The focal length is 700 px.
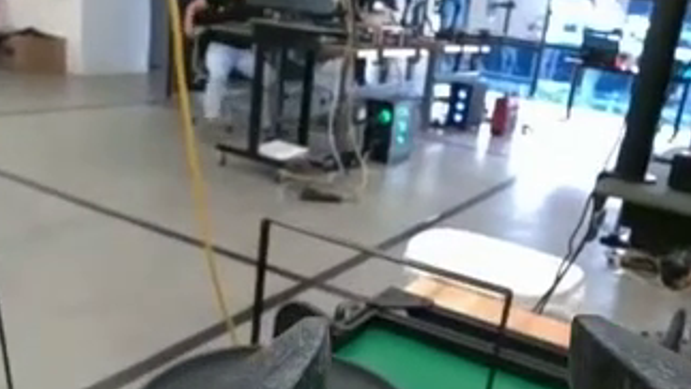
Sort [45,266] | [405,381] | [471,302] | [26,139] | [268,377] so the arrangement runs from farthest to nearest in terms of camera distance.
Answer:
[26,139]
[45,266]
[471,302]
[405,381]
[268,377]

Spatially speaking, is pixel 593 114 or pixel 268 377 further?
pixel 593 114

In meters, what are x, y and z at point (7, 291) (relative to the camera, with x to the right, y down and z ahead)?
(-1.204, 0.351, 2.530)

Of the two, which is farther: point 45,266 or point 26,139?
point 26,139

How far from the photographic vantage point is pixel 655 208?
95.0 cm

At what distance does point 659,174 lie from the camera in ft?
3.420

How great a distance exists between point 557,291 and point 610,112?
3783 millimetres

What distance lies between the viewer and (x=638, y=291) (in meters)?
3.203

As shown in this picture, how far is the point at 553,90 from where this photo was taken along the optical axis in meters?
4.976

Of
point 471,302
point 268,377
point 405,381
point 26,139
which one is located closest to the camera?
point 268,377

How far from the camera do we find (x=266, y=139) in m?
4.515

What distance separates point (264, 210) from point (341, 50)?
114.1 cm

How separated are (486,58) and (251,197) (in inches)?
89.22

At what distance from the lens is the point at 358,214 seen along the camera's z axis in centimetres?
368.0

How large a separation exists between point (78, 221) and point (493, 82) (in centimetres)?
312.9

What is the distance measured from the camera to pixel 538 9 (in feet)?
16.053

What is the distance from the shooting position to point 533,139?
16.393 feet

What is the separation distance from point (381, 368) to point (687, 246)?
1.727ft

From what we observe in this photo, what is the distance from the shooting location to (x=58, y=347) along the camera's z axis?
220.5cm

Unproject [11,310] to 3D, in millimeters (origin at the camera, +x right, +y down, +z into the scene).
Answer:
(-1129, 399, 2399)

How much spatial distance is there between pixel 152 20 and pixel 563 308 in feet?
18.659

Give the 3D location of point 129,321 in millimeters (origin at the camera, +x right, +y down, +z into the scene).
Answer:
(-740, 441, 2414)

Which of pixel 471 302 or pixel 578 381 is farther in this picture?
pixel 471 302
